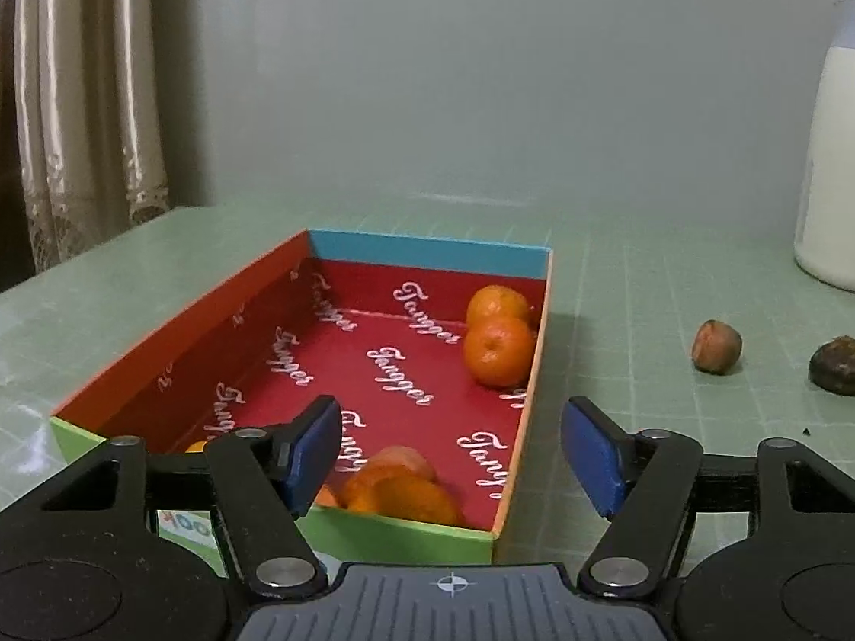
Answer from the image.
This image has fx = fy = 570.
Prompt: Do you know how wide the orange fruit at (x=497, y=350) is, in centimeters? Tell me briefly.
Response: About 3.7 centimetres, judging by the image.

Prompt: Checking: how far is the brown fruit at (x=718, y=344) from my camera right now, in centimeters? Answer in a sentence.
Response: It's about 30.1 centimetres away.

